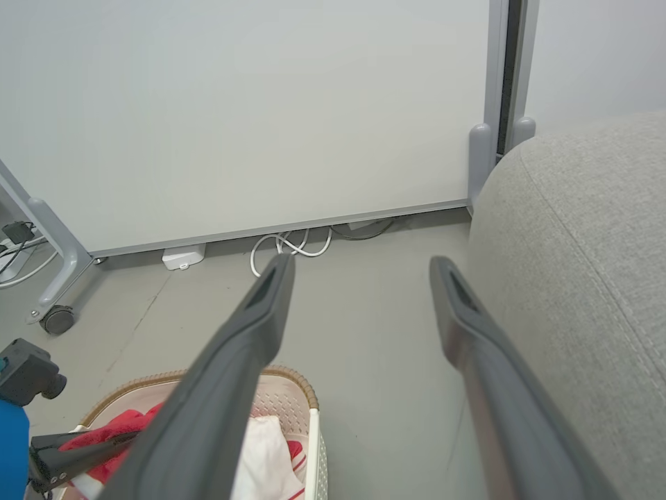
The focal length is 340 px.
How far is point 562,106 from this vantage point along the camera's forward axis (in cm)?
56.7

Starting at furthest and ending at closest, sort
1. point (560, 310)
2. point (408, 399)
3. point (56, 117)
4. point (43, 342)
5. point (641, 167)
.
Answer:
point (43, 342)
point (56, 117)
point (408, 399)
point (641, 167)
point (560, 310)

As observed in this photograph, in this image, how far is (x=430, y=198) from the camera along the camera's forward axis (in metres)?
0.71

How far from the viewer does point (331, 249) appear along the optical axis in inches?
31.52

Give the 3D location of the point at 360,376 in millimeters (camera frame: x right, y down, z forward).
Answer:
(44, 205, 543)

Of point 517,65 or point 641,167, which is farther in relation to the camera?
point 517,65

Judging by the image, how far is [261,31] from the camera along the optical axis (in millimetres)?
533

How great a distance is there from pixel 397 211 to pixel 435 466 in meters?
0.48

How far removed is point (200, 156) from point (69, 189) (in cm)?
31.4

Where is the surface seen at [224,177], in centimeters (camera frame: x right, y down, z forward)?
(-22.1, -14.8, 70.9)

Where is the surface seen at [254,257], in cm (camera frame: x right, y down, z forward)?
(-18.8, 2.0, 83.6)

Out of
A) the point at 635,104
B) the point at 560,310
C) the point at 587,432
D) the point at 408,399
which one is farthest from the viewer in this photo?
the point at 635,104

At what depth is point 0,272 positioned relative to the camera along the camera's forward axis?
1.02m

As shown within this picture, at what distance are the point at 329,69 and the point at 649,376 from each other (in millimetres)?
575

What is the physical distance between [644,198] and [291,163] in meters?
0.57

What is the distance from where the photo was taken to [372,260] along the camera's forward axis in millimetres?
741

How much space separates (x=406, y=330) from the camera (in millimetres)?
587

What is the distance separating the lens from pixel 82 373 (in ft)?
2.23

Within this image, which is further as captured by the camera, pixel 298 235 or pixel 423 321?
pixel 298 235

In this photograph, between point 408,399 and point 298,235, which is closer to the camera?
point 408,399

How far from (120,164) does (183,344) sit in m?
0.38

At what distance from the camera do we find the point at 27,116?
0.65 meters

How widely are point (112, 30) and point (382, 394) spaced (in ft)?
2.34
